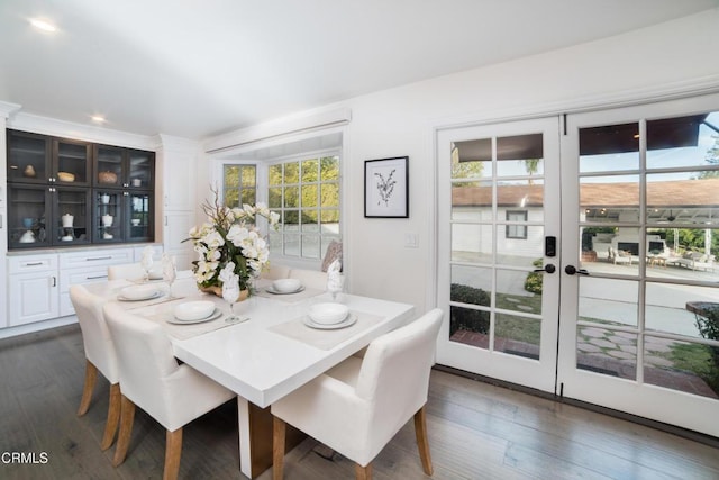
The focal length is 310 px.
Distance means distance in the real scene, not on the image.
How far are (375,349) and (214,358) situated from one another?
611 mm

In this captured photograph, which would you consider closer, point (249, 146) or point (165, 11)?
point (165, 11)

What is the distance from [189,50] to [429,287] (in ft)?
7.91

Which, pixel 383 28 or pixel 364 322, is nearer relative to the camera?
pixel 364 322

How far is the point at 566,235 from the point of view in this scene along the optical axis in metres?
2.09

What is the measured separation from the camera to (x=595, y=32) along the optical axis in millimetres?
1826

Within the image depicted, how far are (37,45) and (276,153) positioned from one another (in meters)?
2.17

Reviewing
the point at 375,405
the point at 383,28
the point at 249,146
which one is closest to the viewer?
the point at 375,405

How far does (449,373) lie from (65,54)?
142 inches

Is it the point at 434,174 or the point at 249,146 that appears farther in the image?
the point at 249,146

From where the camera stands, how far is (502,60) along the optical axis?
2.16 metres

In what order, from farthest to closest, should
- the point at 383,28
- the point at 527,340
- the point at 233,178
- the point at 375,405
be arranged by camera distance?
1. the point at 233,178
2. the point at 527,340
3. the point at 383,28
4. the point at 375,405

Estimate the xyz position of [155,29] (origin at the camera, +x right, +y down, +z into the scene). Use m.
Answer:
(-1.21, -1.25, 1.81)

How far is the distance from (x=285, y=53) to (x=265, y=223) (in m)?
2.58

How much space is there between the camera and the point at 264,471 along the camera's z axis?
4.92 feet

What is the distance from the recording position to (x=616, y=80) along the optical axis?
6.12ft

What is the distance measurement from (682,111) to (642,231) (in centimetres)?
70

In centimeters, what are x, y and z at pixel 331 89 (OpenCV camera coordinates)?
(-24, -131, 265)

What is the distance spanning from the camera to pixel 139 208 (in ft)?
13.9

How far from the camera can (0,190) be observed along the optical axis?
3027 mm

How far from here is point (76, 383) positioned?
227cm

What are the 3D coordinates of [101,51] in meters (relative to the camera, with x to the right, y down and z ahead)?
(-1.70, -1.25, 2.02)

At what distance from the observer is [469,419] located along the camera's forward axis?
6.19ft
